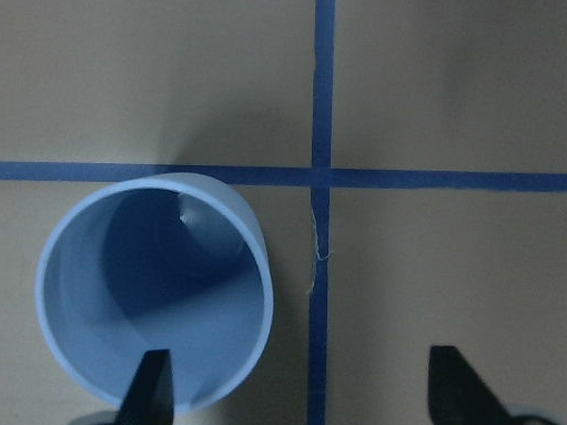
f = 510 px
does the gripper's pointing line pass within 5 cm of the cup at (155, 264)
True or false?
false
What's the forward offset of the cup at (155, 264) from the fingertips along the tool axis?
0.100 m
